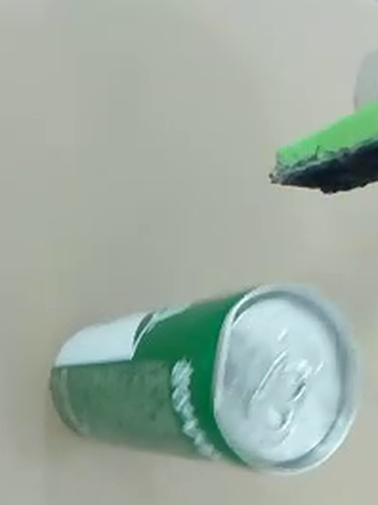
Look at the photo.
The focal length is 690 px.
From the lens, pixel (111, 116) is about 12.8 inches away.
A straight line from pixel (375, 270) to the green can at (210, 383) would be 9.6 inches long.
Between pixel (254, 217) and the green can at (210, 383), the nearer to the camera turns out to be the green can at (210, 383).
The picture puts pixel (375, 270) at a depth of 15.4 inches.
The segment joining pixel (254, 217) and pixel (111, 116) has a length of 3.6 inches.
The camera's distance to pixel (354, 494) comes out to 13.9 inches.
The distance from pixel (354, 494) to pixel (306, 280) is 4.8 inches.
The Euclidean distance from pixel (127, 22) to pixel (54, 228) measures 4.8 inches.
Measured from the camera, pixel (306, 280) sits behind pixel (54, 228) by 2.6 inches.
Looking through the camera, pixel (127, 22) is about 13.5 inches away.
